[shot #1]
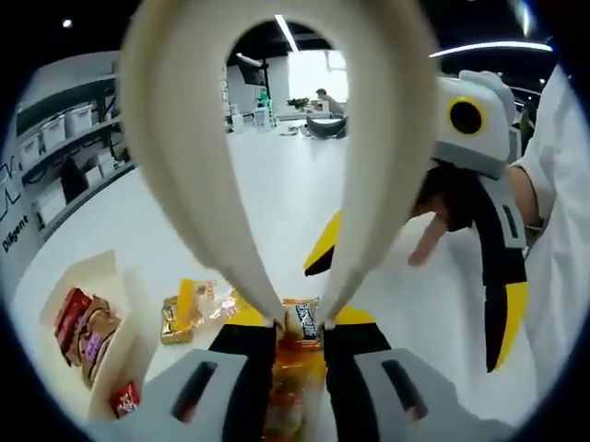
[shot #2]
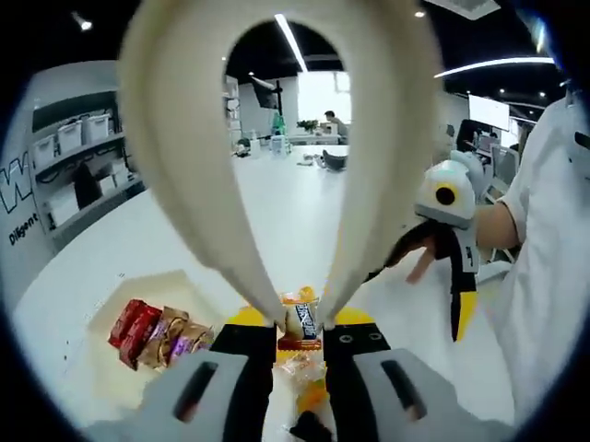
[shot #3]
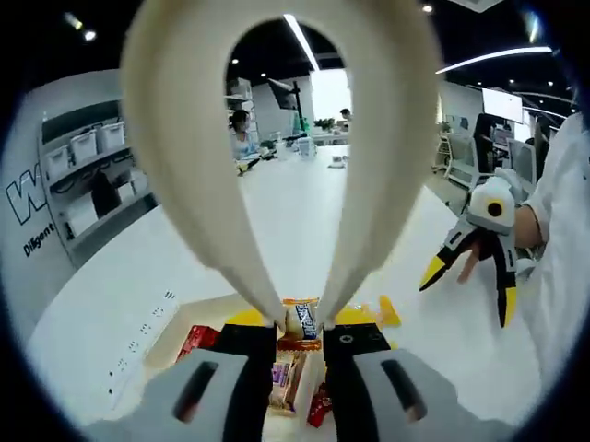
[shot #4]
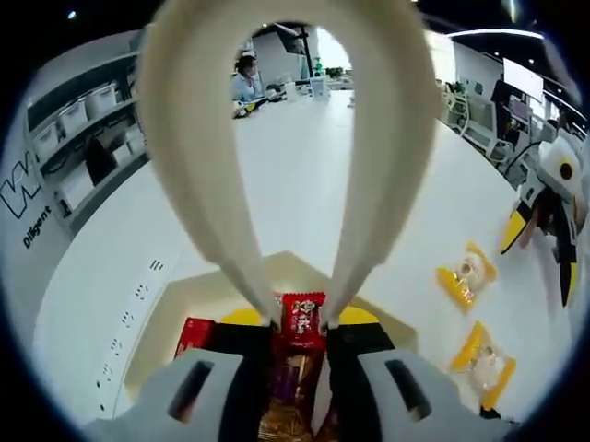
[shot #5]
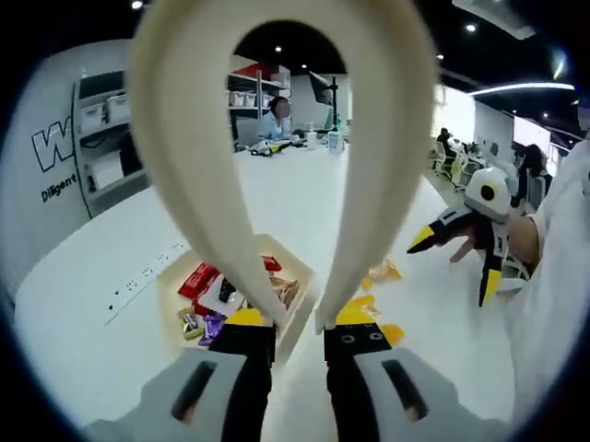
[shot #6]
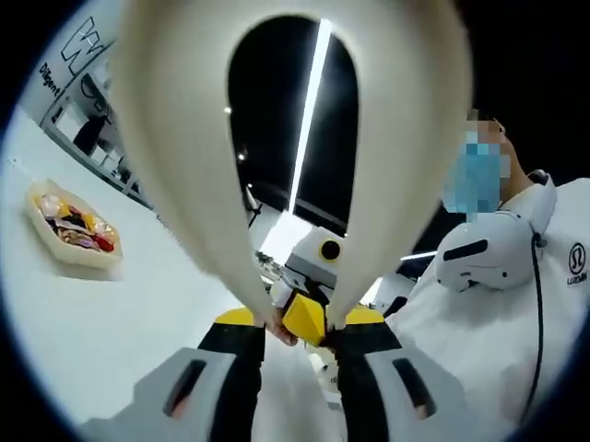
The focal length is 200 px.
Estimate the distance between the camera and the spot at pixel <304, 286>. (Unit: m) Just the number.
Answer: 0.18
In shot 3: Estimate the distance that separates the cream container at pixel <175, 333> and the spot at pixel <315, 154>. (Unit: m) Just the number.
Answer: 1.28
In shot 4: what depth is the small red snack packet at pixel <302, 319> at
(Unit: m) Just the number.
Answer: 0.10
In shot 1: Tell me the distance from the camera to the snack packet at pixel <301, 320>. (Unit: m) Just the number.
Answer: 0.10
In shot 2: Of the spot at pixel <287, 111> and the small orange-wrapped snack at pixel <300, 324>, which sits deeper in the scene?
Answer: spot at pixel <287, 111>
